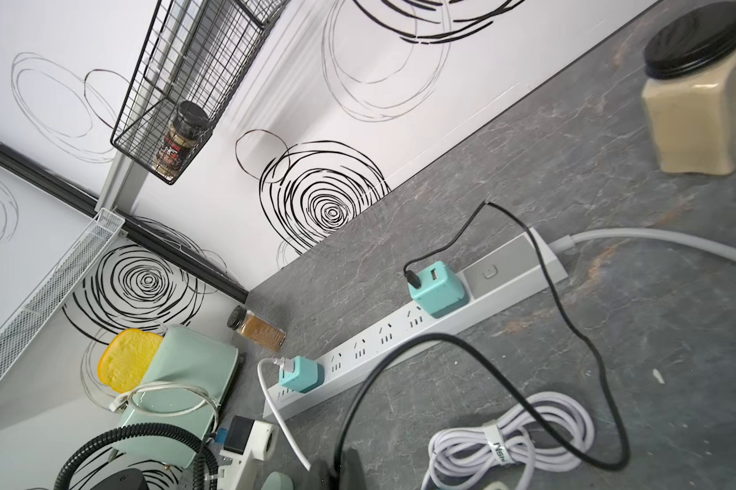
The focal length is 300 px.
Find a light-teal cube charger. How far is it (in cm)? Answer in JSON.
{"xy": [442, 295], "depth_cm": 30.5}
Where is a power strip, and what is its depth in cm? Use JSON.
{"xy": [504, 278], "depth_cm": 29.6}
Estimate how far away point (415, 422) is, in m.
0.302
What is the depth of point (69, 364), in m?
0.631
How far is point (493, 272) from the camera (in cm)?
30.2
